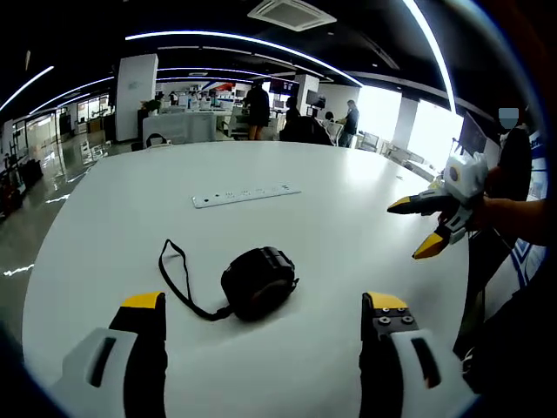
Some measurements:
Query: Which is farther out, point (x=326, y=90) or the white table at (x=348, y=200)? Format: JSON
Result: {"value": "point (x=326, y=90)"}
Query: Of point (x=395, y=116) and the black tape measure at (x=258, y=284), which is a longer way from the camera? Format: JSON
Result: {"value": "point (x=395, y=116)"}
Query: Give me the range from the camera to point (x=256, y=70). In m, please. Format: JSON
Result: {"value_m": 5.24}
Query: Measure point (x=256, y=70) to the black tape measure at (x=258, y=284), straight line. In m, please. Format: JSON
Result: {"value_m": 7.27}
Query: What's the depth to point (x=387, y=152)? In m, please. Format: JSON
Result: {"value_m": 4.62}
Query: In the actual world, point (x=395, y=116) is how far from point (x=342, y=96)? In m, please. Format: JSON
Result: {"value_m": 2.11}
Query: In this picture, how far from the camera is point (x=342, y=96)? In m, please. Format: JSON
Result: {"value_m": 5.25}
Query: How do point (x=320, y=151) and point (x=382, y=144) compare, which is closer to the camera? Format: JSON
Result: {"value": "point (x=320, y=151)"}
